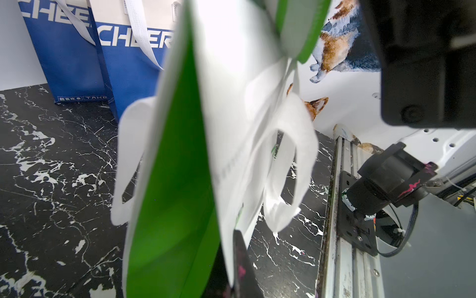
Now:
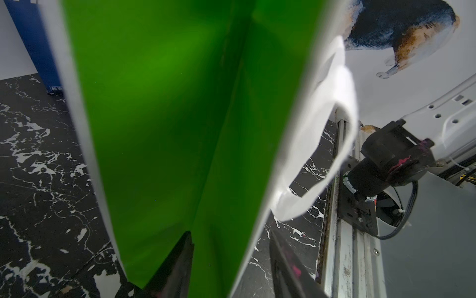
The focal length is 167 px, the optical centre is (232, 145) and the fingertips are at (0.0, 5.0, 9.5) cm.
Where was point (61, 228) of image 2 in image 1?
[60, 239]
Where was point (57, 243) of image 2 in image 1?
[54, 255]
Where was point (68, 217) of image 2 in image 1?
[67, 228]
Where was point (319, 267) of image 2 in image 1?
[318, 287]
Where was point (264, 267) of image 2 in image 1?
[262, 286]
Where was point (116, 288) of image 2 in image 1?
out of view
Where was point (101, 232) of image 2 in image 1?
[99, 244]
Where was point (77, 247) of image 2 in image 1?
[74, 260]
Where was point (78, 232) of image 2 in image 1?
[76, 243]
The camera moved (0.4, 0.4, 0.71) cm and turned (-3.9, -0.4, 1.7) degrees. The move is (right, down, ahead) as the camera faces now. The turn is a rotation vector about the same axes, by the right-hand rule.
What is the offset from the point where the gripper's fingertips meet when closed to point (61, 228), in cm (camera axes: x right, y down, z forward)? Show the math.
Same point in image 1: (60, 239)
Lens distortion: small, but non-square pixels can throw off triangulation
Estimated depth ≈ 21.0 cm
Right of the camera ≈ -21.7 cm
Down from the camera ≈ 9.9 cm
Offset = (right, down, depth) - fingertips = (-21.7, 9.9, 21.0) - (0.0, 5.0, 9.5) = (-21.7, 4.9, 11.5) cm
If I closed now, would that point be between the fingertips? no
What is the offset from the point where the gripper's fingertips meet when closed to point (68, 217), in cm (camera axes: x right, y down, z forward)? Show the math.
Same point in image 1: (67, 228)
Lens distortion: small
Corrected for the turn = (67, 228) rotated by (3.9, 0.4, -1.7) degrees = (77, 218)
Parallax in x = 77 - 68 = 9 px, too small to triangulate
Estimated depth ≈ 21.9 cm
Right of the camera ≈ -21.7 cm
Down from the camera ≈ 9.0 cm
Offset = (right, down, depth) - fingertips = (-21.7, 9.0, 21.9) - (0.0, 5.0, 9.5) = (-21.7, 4.0, 12.4) cm
If I closed now, would that point be between the fingertips? no
